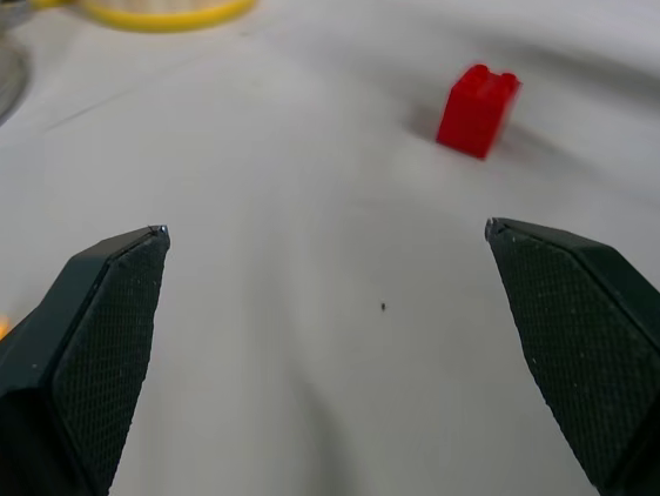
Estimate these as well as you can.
### Actual length of the red cube near (477,108), please.
Around 48 millimeters.

### What would you say the width of the red cube near (477,108) is?
Around 33 millimeters.

### i need the depth for the red cube near (477,108)
Around 254 millimeters.

